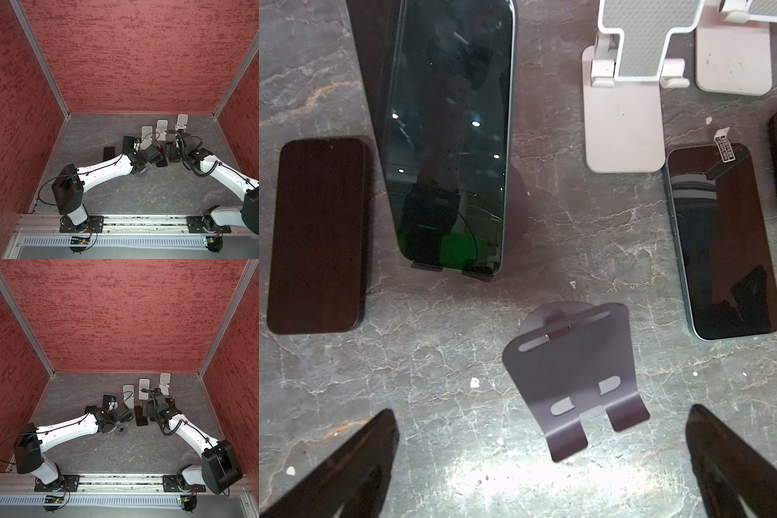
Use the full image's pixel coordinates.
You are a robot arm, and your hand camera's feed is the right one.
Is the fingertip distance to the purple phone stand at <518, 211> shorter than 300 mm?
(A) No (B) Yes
(B) Yes
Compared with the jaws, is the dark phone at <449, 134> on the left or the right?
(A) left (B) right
(A) left
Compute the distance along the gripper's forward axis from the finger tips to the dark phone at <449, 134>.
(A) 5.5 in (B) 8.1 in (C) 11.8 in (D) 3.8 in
(D) 3.8 in
